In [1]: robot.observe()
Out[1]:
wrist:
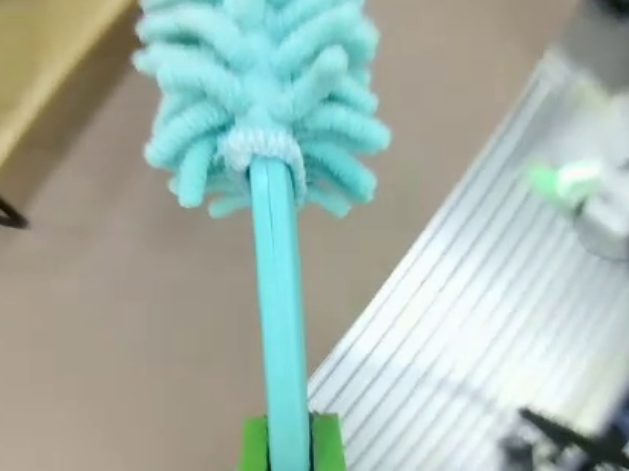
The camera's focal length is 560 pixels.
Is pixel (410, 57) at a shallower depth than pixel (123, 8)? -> No.
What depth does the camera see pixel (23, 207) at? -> Approx. 62.5 centimetres.
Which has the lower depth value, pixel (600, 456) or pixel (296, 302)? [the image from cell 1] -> Pixel (296, 302).
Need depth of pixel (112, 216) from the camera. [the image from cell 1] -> Approx. 63.8 centimetres.
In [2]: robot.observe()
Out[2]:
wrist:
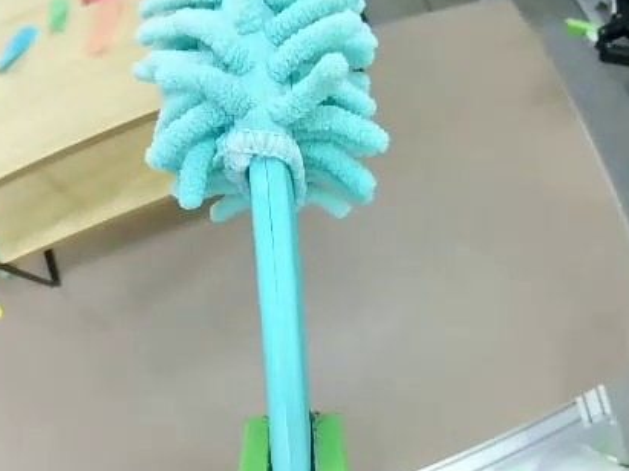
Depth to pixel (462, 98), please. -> Approx. 78.0 centimetres.
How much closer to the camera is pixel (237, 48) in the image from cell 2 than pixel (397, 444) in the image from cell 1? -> 68.2 centimetres.
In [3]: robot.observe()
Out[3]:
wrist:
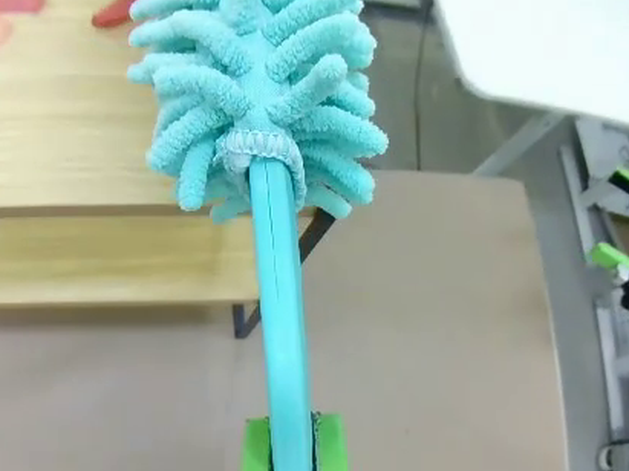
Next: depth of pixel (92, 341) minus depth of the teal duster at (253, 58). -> Approx. 39.9 centimetres.
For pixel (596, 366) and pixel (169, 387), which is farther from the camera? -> Pixel (596, 366).
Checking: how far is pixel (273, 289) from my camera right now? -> Approx. 12.0 centimetres.
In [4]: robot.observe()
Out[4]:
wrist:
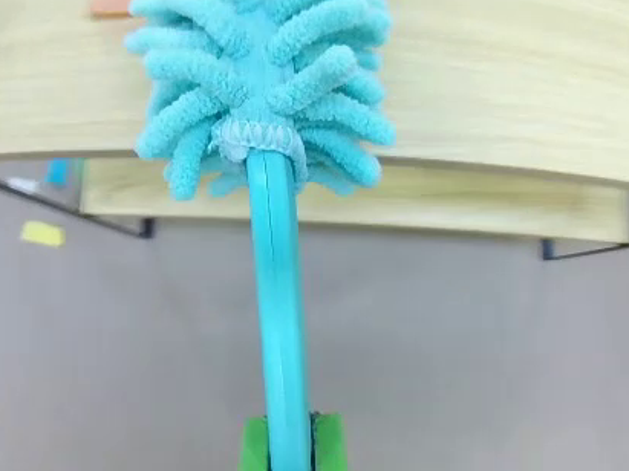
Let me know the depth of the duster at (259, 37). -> Approx. 12.7 centimetres.
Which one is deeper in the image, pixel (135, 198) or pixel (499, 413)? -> Pixel (499, 413).
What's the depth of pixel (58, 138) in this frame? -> Approx. 19.3 centimetres.
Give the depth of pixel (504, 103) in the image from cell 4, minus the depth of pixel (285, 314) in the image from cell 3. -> 7.3 centimetres.
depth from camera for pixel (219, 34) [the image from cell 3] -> Approx. 12.3 centimetres.
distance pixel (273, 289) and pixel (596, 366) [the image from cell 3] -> Approx. 194.4 centimetres.
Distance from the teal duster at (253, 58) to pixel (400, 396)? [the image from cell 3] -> Approx. 52.3 centimetres.
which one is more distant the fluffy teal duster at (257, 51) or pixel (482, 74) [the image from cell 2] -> Pixel (482, 74).
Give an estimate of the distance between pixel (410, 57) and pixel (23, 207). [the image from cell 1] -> Approx. 52.8 centimetres.
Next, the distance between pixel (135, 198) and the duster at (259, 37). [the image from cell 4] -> Approx. 26.8 centimetres.
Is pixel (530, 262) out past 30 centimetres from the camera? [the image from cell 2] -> Yes.
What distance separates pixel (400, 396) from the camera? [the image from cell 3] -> Approx. 58.9 centimetres.
